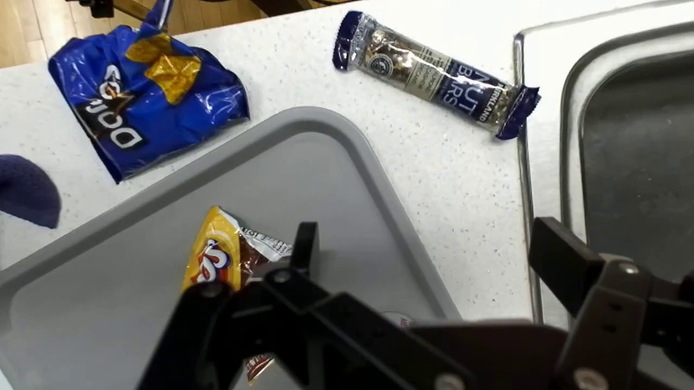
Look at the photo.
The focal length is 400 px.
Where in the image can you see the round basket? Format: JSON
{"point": null}
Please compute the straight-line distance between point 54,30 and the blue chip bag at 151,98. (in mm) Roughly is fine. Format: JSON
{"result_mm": 1280}
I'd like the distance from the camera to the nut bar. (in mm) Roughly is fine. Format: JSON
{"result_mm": 297}
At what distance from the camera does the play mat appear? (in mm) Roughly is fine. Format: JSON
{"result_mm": null}
